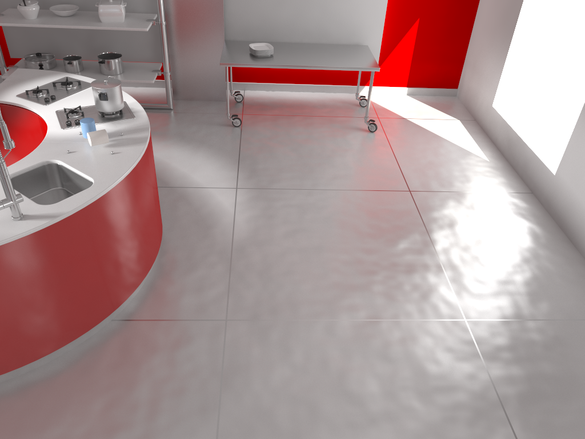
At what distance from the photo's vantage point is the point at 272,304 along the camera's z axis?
10.6ft

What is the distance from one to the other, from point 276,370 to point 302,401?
0.24 metres

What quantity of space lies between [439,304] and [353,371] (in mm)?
824

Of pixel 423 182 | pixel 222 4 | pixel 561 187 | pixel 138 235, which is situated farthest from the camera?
pixel 222 4

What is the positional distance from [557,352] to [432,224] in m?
1.34

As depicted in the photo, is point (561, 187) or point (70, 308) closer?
point (70, 308)

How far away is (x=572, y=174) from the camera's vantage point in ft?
12.8

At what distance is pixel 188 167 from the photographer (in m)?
4.56

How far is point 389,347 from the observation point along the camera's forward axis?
299cm

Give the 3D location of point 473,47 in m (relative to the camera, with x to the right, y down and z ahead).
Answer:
(2.06, -1.96, 5.77)

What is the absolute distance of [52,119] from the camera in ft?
10.6

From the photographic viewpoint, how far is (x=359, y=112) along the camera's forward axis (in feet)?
18.8

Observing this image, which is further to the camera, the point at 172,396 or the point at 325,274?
the point at 325,274

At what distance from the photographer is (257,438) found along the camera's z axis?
2.49 m

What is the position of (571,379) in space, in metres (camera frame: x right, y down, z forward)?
(1.58, 0.91, 2.86)

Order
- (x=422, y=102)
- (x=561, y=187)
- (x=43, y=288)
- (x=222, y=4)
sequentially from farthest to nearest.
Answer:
1. (x=422, y=102)
2. (x=222, y=4)
3. (x=561, y=187)
4. (x=43, y=288)

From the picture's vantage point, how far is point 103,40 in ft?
17.7

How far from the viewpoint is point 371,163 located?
4781 millimetres

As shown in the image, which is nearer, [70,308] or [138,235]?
[70,308]

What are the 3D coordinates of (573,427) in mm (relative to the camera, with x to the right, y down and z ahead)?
(1455, 1074, 2620)

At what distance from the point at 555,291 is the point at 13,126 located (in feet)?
12.8

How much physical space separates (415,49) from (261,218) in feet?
10.6

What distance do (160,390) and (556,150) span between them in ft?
12.7
